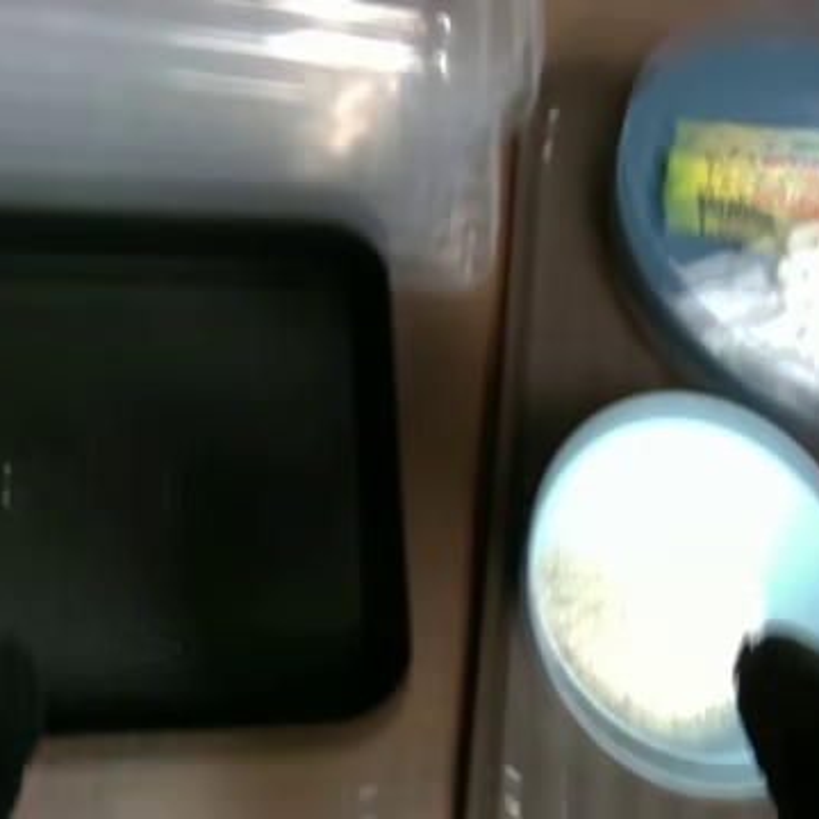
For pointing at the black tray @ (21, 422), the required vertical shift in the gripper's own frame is down.
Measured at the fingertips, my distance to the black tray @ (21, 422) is 0.224 m.
